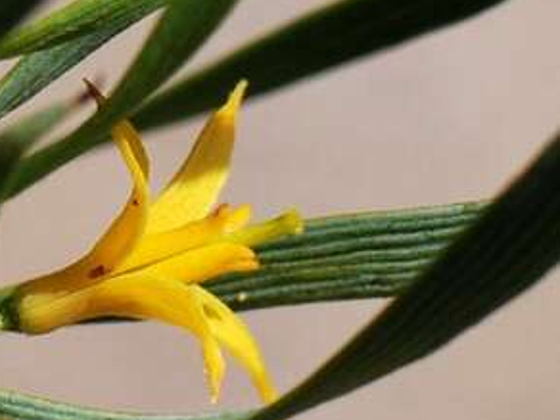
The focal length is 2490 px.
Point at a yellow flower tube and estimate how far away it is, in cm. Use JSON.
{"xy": [169, 256], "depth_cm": 11.0}
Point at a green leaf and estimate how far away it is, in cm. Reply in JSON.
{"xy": [282, 271], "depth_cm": 12.2}
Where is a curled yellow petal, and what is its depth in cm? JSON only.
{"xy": [116, 231], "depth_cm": 10.9}
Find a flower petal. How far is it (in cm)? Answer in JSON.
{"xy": [129, 305], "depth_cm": 11.0}
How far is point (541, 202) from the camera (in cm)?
9.4
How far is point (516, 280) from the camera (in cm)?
9.7
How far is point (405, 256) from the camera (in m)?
0.118
